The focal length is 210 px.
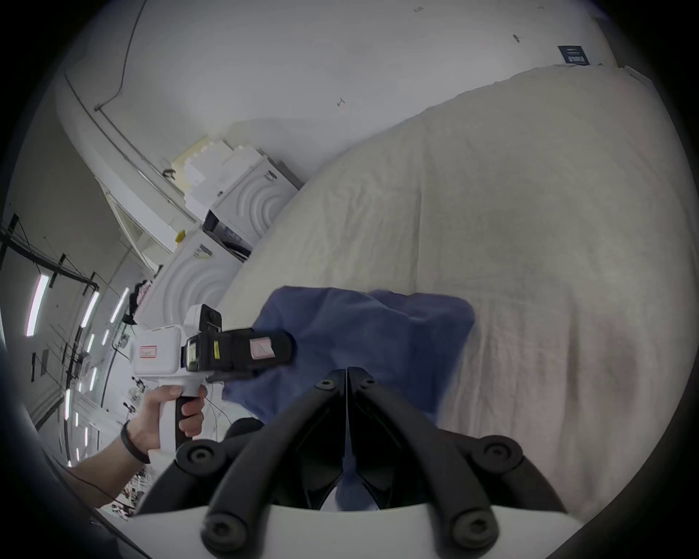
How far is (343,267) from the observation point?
0.311m

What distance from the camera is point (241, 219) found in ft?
3.323

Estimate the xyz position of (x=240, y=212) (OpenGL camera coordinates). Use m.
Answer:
(-0.608, 0.375, -1.008)

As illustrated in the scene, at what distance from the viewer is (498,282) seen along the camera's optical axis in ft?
0.474

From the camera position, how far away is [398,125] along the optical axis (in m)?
0.745

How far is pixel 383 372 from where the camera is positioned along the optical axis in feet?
0.487

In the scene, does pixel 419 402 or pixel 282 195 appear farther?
pixel 282 195

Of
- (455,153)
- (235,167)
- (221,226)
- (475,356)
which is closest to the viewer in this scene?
(475,356)

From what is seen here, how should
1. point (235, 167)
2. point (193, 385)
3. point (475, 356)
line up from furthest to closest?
point (235, 167) > point (193, 385) > point (475, 356)

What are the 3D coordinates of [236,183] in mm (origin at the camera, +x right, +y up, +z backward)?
(-655, 556, -1002)

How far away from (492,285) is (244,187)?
4.184ft

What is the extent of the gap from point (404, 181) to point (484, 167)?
152mm

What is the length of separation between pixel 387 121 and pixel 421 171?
2.790 ft

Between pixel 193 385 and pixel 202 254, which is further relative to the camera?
pixel 202 254

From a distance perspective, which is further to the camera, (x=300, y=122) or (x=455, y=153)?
(x=300, y=122)

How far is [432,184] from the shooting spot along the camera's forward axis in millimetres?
283

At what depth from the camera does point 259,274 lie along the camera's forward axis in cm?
60.8

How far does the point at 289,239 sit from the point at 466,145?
1.696ft

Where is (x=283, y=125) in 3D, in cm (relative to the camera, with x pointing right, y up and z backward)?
(-42.8, 99.1, -104.6)

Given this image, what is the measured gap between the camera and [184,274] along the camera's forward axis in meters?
0.764

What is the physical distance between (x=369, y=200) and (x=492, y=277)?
0.297m

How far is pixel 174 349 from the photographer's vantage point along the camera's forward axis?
0.158 metres

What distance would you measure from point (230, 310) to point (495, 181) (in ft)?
2.488
